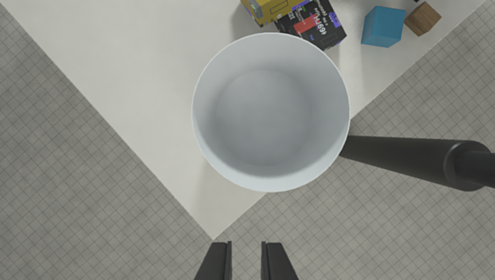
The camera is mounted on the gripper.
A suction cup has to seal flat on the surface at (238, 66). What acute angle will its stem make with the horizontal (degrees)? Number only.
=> 6
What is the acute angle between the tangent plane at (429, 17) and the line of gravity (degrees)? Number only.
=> 90
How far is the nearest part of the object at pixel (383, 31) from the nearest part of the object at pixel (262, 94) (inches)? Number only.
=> 5
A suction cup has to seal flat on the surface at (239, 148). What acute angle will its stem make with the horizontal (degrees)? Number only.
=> 90
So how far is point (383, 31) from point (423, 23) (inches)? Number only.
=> 3
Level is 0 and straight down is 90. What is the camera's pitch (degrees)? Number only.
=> 88
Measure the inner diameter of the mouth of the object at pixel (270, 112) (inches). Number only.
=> 8
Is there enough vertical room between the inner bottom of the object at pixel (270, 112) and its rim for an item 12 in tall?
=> no
